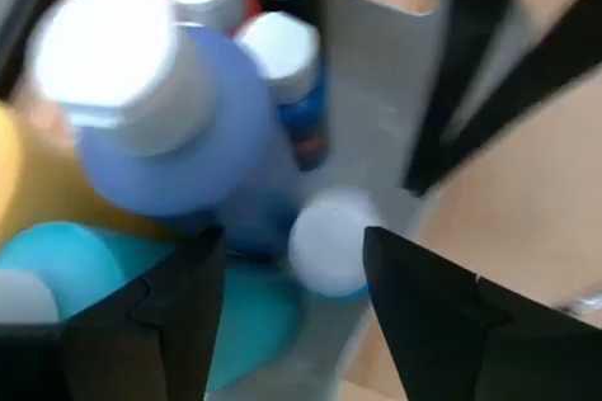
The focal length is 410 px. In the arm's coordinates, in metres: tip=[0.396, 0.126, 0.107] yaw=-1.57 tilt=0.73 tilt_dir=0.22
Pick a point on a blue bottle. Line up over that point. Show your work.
Blue bottle: pixel (206, 135)
Going straight down, the gripper lands at: (303, 256)
Gap right in the image ≈ -0.014 m
Gap up in the image ≈ 0.018 m
Image right, in the arm's axes = (cos(yaw), sin(yaw)) = (cos(-1.57), sin(-1.57)) = (0.001, -1.000)
Image up, in the arm's axes = (-sin(yaw), cos(yaw)) = (1.000, 0.001)
Move = gap right × image right + gap up × image up = -0.014 × (0.001, -1.000) + 0.018 × (1.000, 0.001) = (0.018, 0.014) m
New position = tip + move = (0.396, 0.126) + (0.018, 0.014) = (0.414, 0.140) m
Length of the move = √(0.018² + 0.014²) = 0.023 m
Lined up already (within 0.02 m)? 0.023 ≥ 0.02, so no
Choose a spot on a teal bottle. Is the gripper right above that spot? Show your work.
Teal bottle: pixel (67, 267)
Going straight down, the gripper lands at: (303, 256)
Gap right in the image ≈ -0.044 m
Gap up in the image ≈ -0.008 m
Image right, in the arm's axes = (cos(yaw), sin(yaw)) = (cos(-1.57), sin(-1.57)) = (0.001, -1.000)
Image up, in the arm's axes = (-sin(yaw), cos(yaw)) = (1.000, 0.001)
Move = gap right × image right + gap up × image up = -0.044 × (0.001, -1.000) + (-0.008) × (1.000, 0.001) = (-0.008, 0.044) m
New position = tip + move = (0.396, 0.126) + (-0.008, 0.044) = (0.388, 0.170) m
Length of the move = √((-0.008)² + 0.044²) = 0.045 m
Lined up (within 0.02 m)? 0.045 ≥ 0.02, so no
